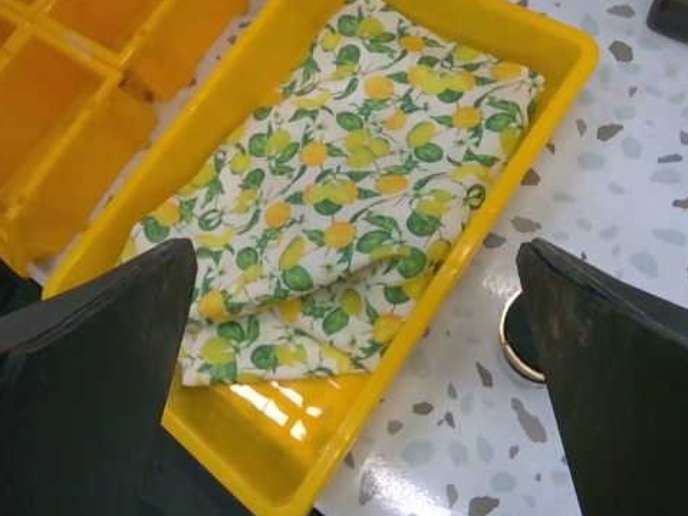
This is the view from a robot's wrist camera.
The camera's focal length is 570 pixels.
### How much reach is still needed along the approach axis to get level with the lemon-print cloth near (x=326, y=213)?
0.150m

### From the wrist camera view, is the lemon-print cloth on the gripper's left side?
yes

